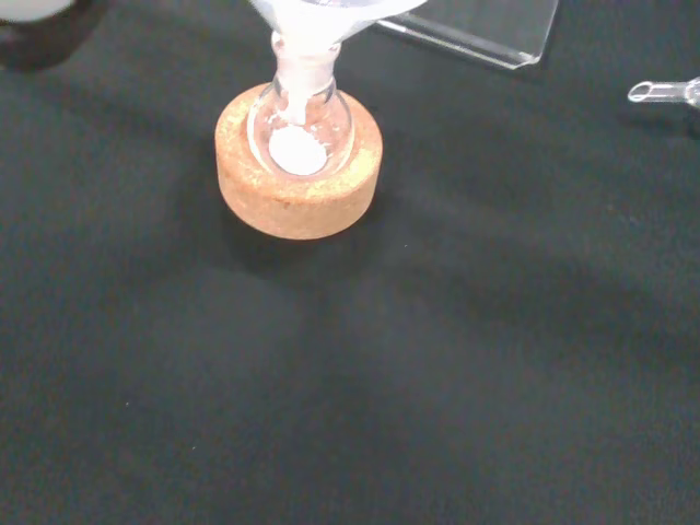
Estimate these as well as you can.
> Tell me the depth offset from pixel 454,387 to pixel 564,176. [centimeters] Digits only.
7.8
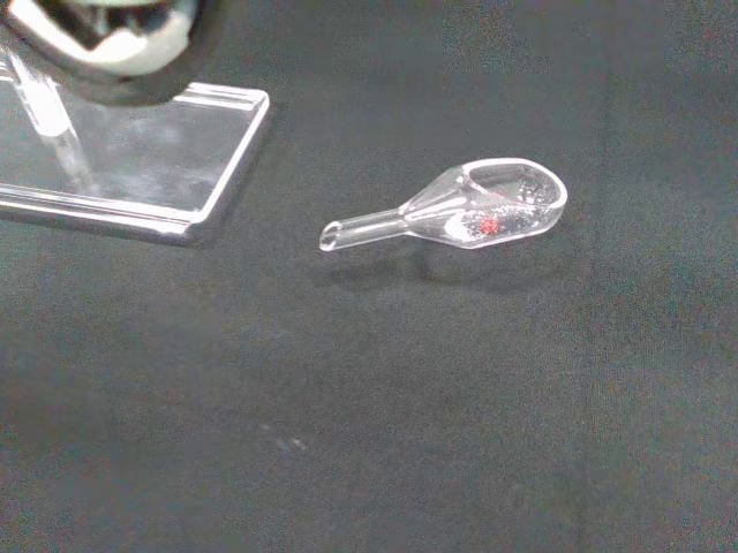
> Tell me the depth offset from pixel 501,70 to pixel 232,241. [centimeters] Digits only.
-7.6
